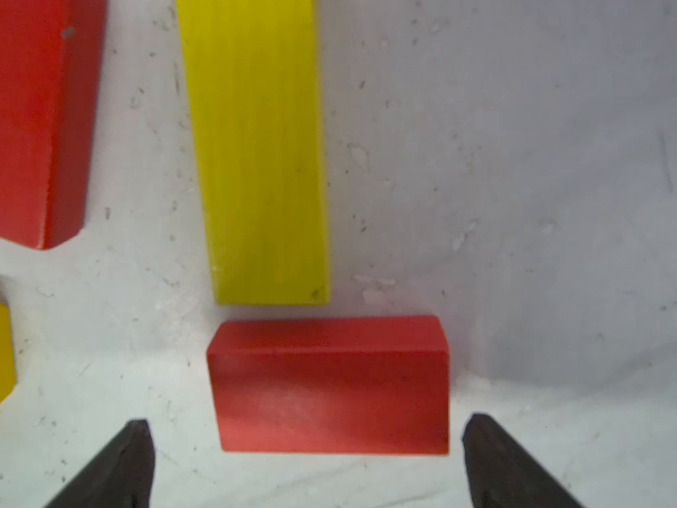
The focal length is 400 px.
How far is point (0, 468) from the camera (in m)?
0.14
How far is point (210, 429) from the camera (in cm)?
12.7
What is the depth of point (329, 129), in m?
0.10
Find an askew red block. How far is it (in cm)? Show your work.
Position in the image: (341, 386)
Endpoints: (211, 385), (448, 385)
Size in the image = 448 - 211 = 237 px
Actual size ≈ 6.0 cm
Distance from the camera = focal length × actual size / size in the image = 400 × 6.0 / 237 = 10.1 cm
